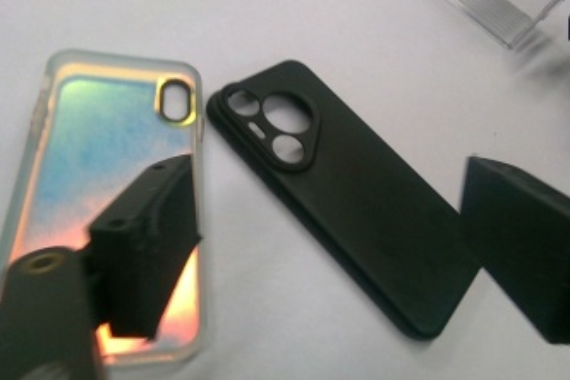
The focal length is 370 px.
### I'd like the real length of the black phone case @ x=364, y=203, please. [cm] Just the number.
16.1

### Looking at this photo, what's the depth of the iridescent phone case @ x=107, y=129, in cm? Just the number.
18.1

